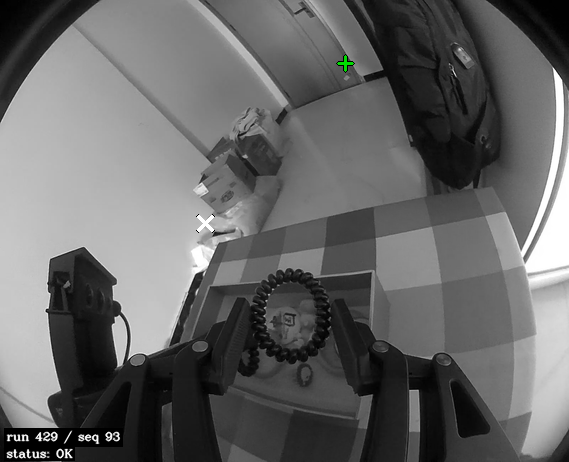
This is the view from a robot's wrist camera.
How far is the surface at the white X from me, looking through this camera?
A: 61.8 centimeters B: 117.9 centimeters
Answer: B
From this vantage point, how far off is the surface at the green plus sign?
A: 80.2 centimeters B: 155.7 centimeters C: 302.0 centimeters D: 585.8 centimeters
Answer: B
